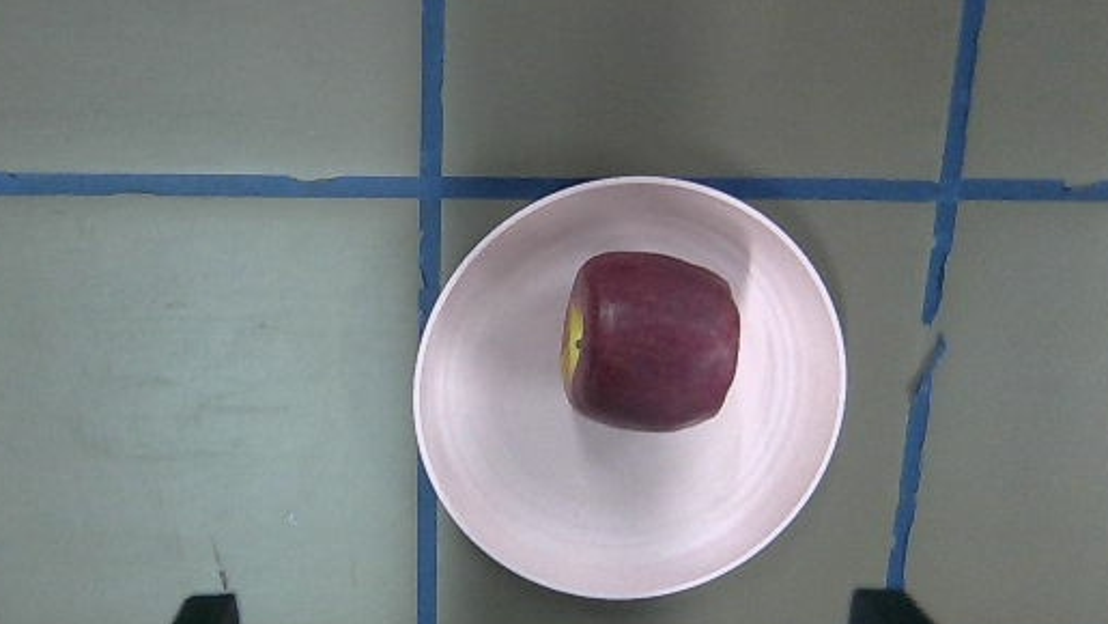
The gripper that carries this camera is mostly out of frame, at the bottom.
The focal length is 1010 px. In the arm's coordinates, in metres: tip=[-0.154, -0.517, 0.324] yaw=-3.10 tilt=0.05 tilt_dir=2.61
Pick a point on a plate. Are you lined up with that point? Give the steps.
Plate: at (597, 511)
Where the gripper would land: (481, 297)
Error right in the image ≈ 0.055 m
Error up in the image ≈ -0.109 m
Image right, in the arm's axes = (cos(yaw), sin(yaw)) = (cos(-3.10), sin(-3.10)) = (-0.999, -0.042)
Image up, in the arm's axes = (-sin(yaw), cos(yaw)) = (0.042, -0.999)
Move = error right * image right + error up * image up = 0.055 * (-0.999, -0.042) + (-0.109) * (0.042, -0.999) = (-0.060, 0.107) m
Target = tip + move = (-0.154, -0.517) + (-0.060, 0.107) = (-0.214, -0.410) m
Distance to move = sqrt((-0.060)^2 + 0.107^2) = 0.123 m
Lined up (within 0.02 m)? 0.123 >= 0.02, so no
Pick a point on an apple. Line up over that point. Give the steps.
Apple: at (650, 330)
Where the gripper would land: (481, 297)
Error right in the image ≈ 0.065 m
Error up in the image ≈ -0.004 m
Image right, in the arm's axes = (cos(yaw), sin(yaw)) = (cos(-3.10), sin(-3.10)) = (-0.999, -0.042)
Image up, in the arm's axes = (-sin(yaw), cos(yaw)) = (0.042, -0.999)
Move = error right * image right + error up * image up = 0.065 * (-0.999, -0.042) + (-0.004) * (0.042, -0.999) = (-0.065, 0.001) m
Target = tip + move = (-0.154, -0.517) + (-0.065, 0.001) = (-0.219, -0.516) m
Distance to move = sqrt((-0.065)^2 + 0.001^2) = 0.065 m
Lined up to begin with (within 0.02 m)? 0.065 >= 0.02, so no
